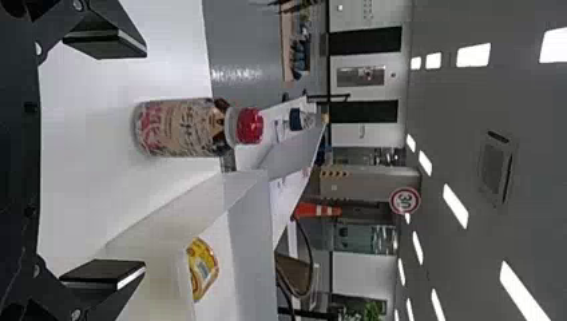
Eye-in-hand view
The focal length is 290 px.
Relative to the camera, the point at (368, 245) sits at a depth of 9.88 metres.
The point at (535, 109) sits 2.89 metres from the camera.
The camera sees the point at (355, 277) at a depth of 9.53 metres.
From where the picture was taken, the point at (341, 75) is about 9.82 metres away.
